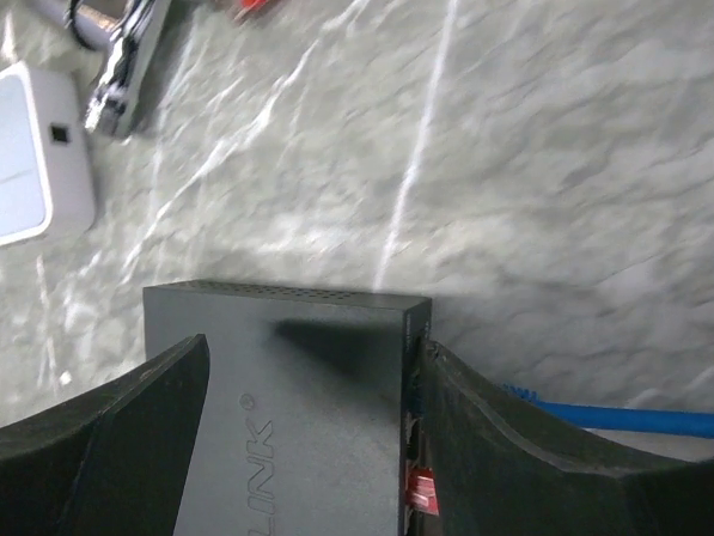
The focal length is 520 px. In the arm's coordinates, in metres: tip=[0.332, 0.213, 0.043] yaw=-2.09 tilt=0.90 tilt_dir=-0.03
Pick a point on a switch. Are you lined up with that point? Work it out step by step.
Switch: pixel (292, 419)
Going straight down, the gripper lands at: (316, 347)
Error right in the image: about -0.009 m
Error up in the image: about -0.023 m
Image right, in the arm's axes = (cos(yaw), sin(yaw)) = (cos(-2.09), sin(-2.09)) = (-0.496, -0.868)
Image up, in the arm's axes = (-sin(yaw), cos(yaw)) = (0.868, -0.496)
Move = error right * image right + error up * image up = -0.009 * (-0.496, -0.868) + (-0.023) * (0.868, -0.496) = (-0.015, 0.019) m
Goal = tip + move = (0.332, 0.213) + (-0.015, 0.019) = (0.317, 0.232) m
Distance to move = sqrt((-0.015)^2 + 0.019^2) = 0.024 m
Lined up (within 0.02 m)? 0.024 >= 0.02, so no
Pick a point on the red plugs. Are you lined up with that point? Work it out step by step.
Red plugs: pixel (421, 491)
Going straight down, the gripper lands at: (316, 347)
Error right in the image: about 0.028 m
Error up in the image: about -0.043 m
Image right, in the arm's axes = (cos(yaw), sin(yaw)) = (cos(-2.09), sin(-2.09)) = (-0.496, -0.868)
Image up, in the arm's axes = (-sin(yaw), cos(yaw)) = (0.868, -0.496)
Move = error right * image right + error up * image up = 0.028 * (-0.496, -0.868) + (-0.043) * (0.868, -0.496) = (-0.051, -0.003) m
Goal = tip + move = (0.332, 0.213) + (-0.051, -0.003) = (0.281, 0.210) m
Distance to move = sqrt((-0.051)^2 + (-0.003)^2) = 0.051 m
Lined up (within 0.02 m)? 0.051 >= 0.02, so no
